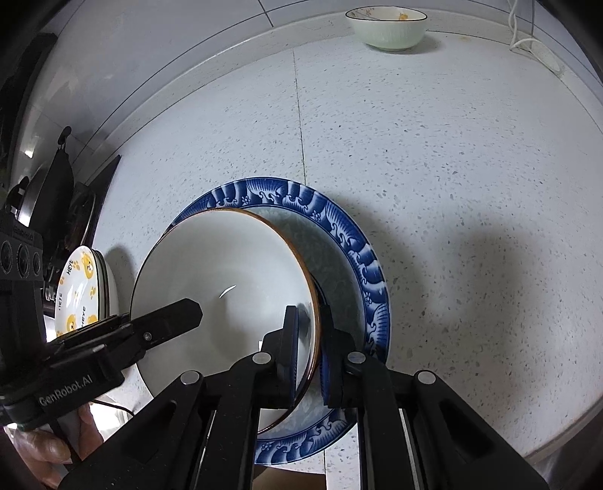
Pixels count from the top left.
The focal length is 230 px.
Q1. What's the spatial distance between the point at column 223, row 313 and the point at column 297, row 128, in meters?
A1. 0.180

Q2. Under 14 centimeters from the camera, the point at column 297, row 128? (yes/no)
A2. No.

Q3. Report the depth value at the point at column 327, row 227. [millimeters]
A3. 119

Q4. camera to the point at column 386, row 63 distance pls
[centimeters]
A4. 20.4

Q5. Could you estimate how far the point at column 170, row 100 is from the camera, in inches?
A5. 13.5

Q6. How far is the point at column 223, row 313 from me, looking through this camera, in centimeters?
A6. 15.1

